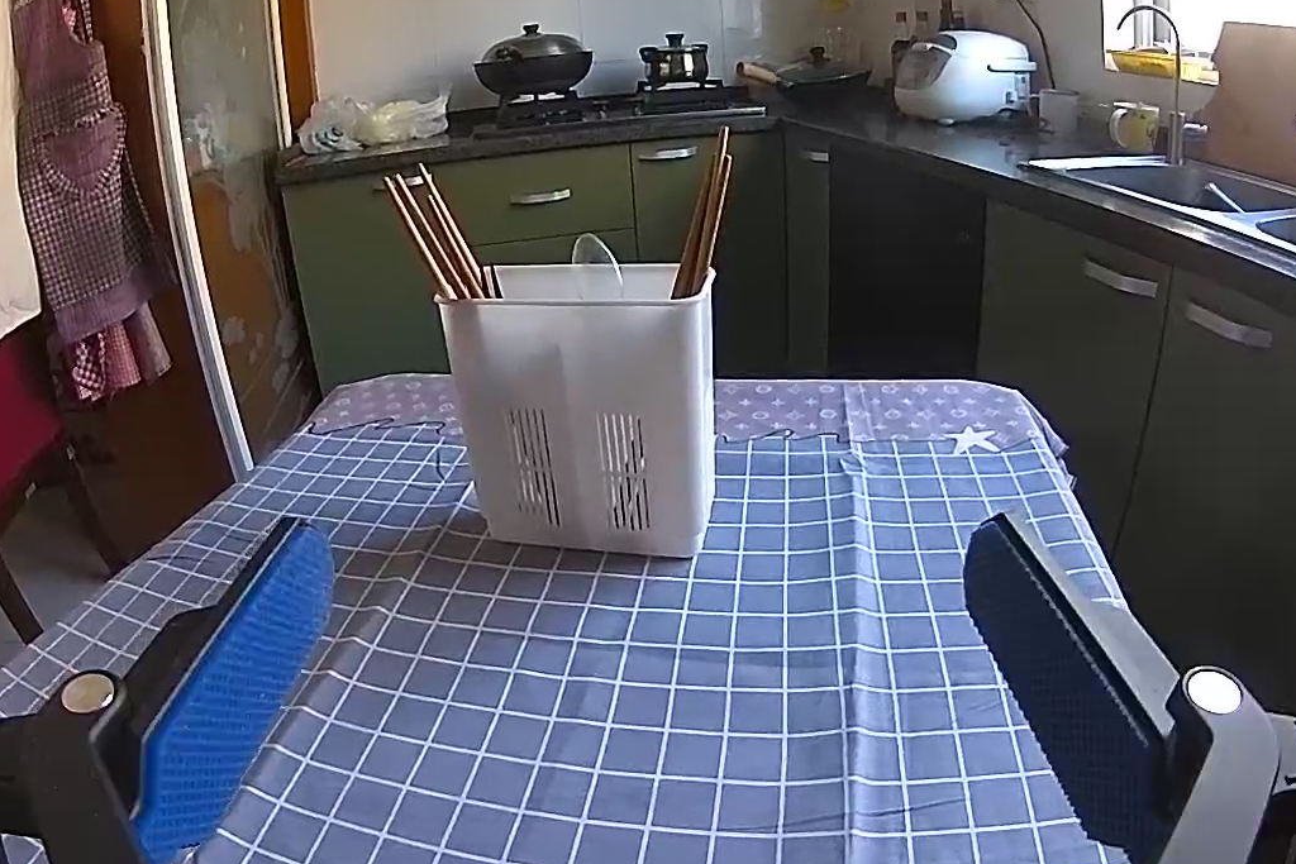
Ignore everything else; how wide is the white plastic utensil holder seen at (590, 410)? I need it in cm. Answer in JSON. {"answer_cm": 14.3}
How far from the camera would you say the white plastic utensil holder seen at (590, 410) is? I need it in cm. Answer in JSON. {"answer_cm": 40.7}
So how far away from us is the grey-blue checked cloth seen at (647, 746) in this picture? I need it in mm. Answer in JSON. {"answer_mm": 304}
